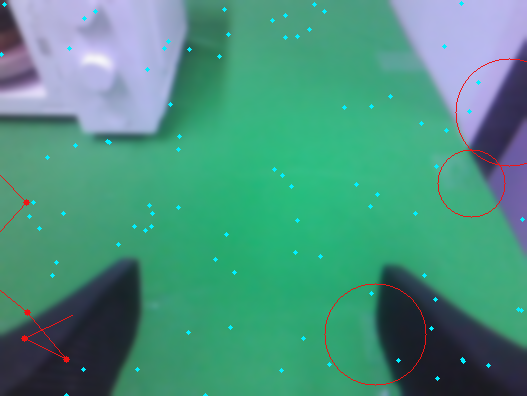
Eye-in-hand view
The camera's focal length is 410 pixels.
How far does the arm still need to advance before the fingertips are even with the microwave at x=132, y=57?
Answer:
approx. 35.7 cm
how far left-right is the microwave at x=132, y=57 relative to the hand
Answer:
13.1 cm left
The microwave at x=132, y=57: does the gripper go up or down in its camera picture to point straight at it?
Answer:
up
